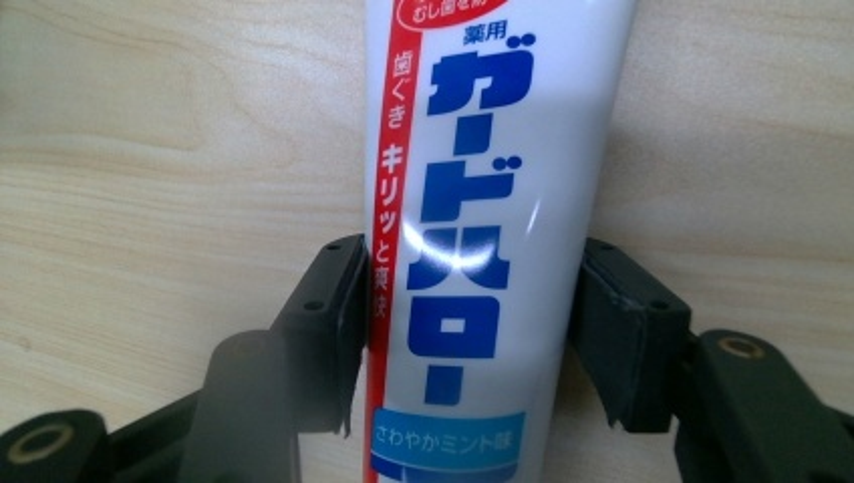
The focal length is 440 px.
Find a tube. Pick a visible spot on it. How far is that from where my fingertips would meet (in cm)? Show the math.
Where the fingertips would meet: at (460, 266), depth ≈ 11.2 cm
Tube: at (484, 182), depth ≈ 7.0 cm
Ahead = object depth - fingertip depth = 7.0 - 11.2 = -4.2 cm
Right of the fingertips ≈ 0.0 cm
Down from the fingertips ≈ -1.6 cm
Total distance = √(ahead² + right² + down²) = √((-4.2)² + 0.0² + (-1.6)²) = 4.5 cm
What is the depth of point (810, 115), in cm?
8.8
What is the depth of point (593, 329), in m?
0.08
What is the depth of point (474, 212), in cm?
7.1
